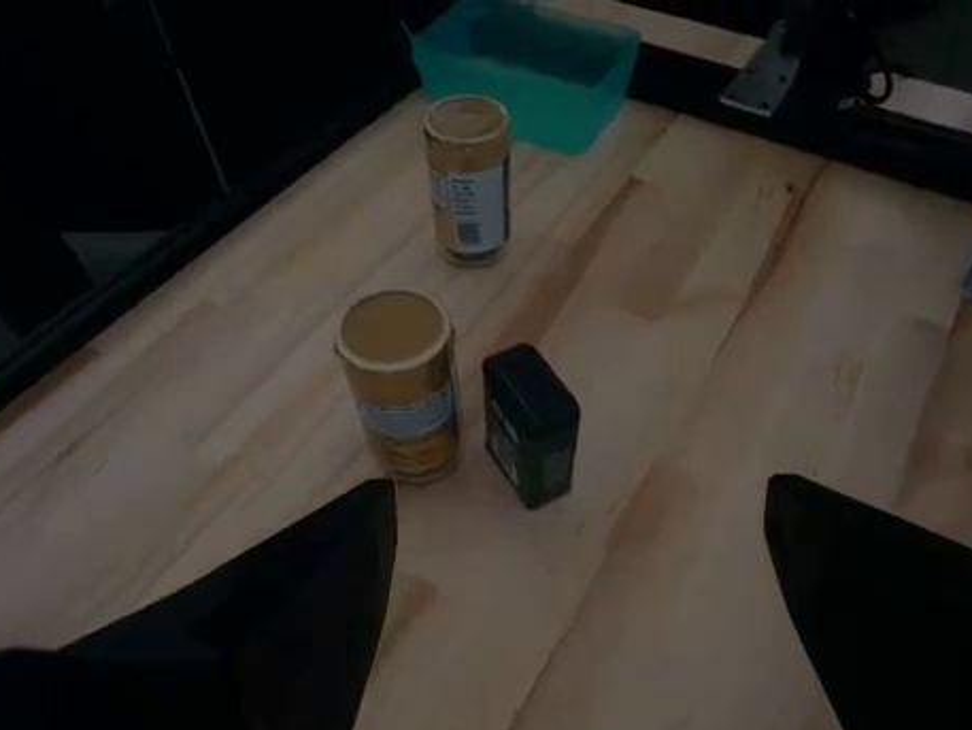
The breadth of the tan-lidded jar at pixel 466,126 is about 5cm.
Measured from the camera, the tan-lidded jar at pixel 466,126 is 46cm away.
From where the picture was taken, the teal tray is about 71cm away.
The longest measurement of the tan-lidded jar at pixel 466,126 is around 12cm.
